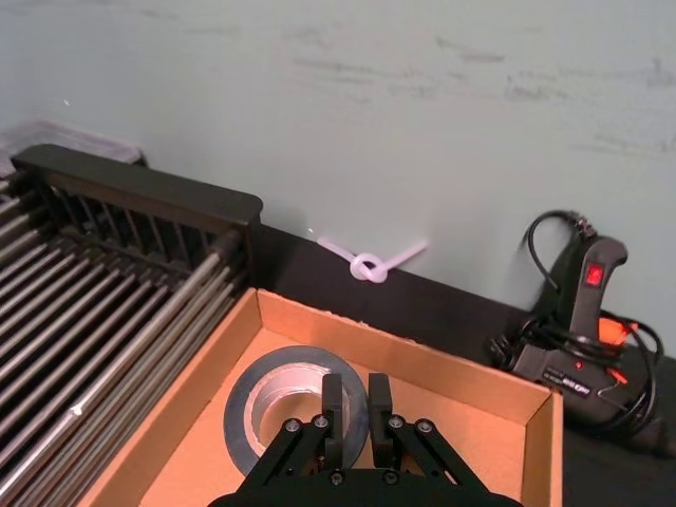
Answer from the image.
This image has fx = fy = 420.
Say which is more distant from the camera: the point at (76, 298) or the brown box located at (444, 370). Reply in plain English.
The point at (76, 298), I'd say.
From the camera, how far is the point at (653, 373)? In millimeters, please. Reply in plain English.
Roughly 224 millimetres.
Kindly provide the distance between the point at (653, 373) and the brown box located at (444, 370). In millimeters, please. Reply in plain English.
About 111 millimetres, straight-line.
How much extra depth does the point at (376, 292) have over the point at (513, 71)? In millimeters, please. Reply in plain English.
About 114 millimetres.
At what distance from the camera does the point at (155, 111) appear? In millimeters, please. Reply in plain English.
The depth is 377 millimetres.
